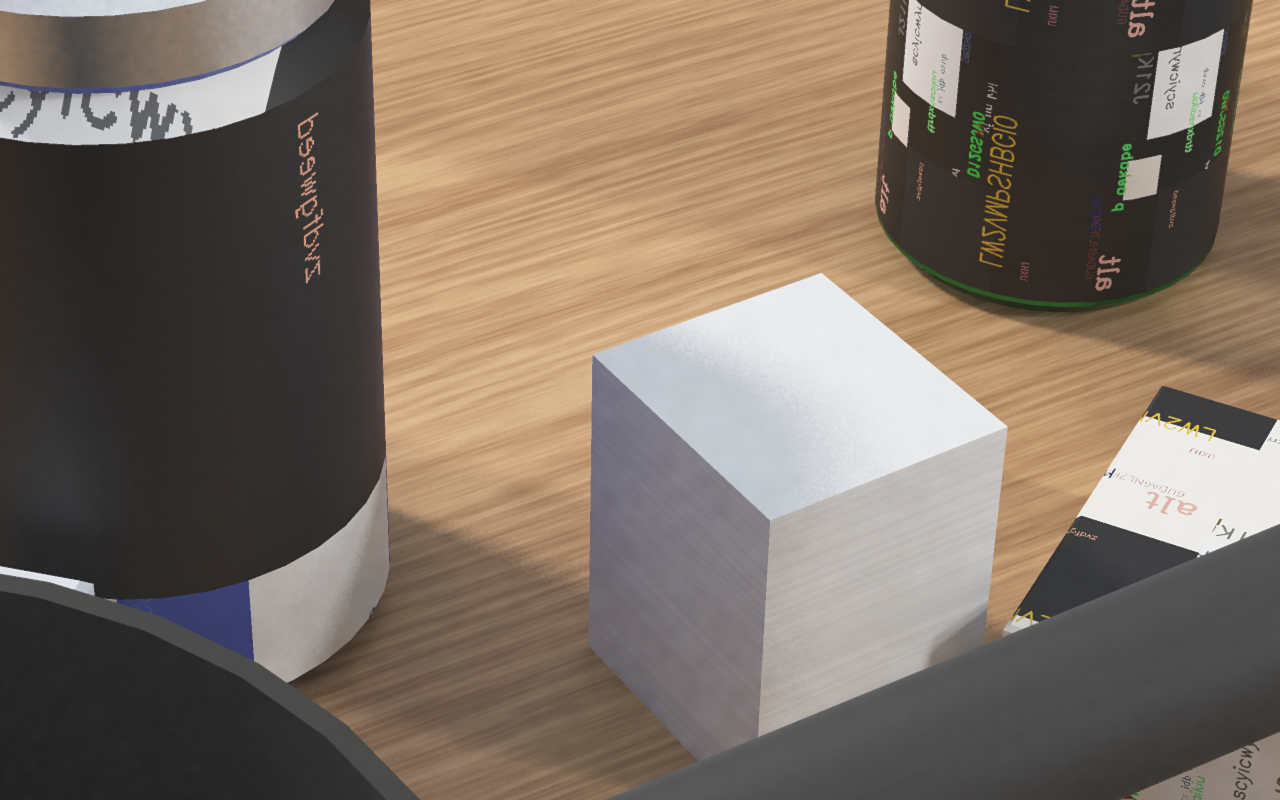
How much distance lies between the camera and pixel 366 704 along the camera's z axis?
0.497 meters

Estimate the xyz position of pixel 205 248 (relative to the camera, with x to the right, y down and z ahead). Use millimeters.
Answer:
(-60, -21, 438)

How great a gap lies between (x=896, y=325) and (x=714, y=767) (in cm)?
25.1

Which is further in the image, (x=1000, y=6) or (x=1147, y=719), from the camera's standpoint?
(x=1000, y=6)

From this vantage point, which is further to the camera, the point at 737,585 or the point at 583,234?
the point at 583,234

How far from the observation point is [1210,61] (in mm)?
562

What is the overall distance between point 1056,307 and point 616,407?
0.452ft

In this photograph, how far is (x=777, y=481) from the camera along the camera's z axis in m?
0.451

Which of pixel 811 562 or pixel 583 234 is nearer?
pixel 811 562

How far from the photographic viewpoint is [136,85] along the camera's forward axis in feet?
1.388

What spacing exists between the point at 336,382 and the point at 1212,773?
0.143 metres

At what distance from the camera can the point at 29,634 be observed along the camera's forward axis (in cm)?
37.3

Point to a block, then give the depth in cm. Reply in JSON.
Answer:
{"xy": [783, 513], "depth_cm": 44.5}

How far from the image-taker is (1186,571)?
354 millimetres

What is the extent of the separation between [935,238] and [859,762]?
0.259m

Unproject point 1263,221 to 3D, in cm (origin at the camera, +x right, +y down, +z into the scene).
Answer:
(12.2, -3.5, 61.5)

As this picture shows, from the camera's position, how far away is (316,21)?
0.443 m

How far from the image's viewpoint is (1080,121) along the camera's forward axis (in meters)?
0.559
